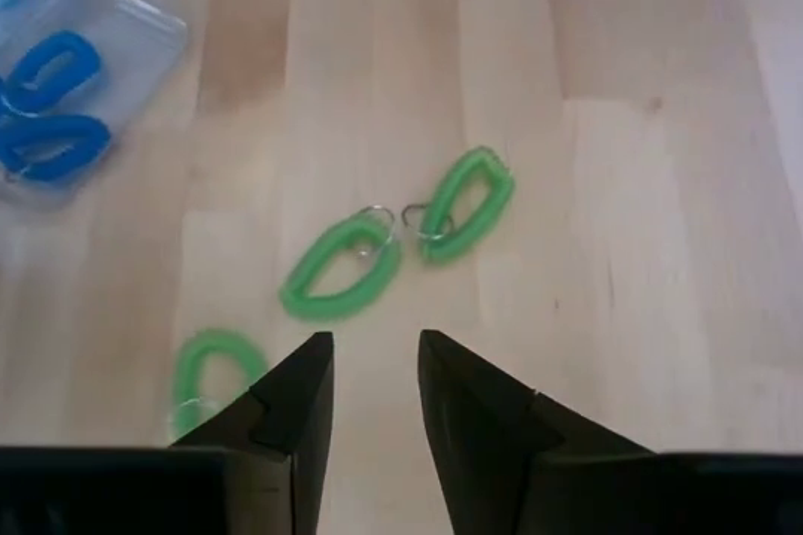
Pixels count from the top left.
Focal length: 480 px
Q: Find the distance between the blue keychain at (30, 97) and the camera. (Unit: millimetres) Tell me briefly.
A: The estimated depth of the blue keychain at (30, 97) from the camera is 260 mm.
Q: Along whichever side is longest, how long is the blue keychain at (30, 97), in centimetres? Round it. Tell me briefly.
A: A ruler laid along the blue keychain at (30, 97) would read about 5 cm.
